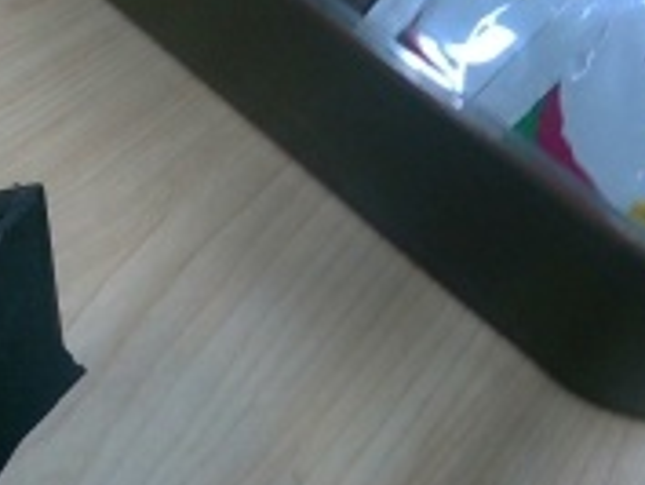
the camera and the spot at pixel (264, 180) more than 45 cm apart?
Answer: No
State how much farther from the camera the spot at pixel (544, 450) is than the spot at pixel (366, 45).
Answer: 2.4 cm
What is the distance between the camera and the spot at pixel (34, 373)?
Answer: 8.5 cm
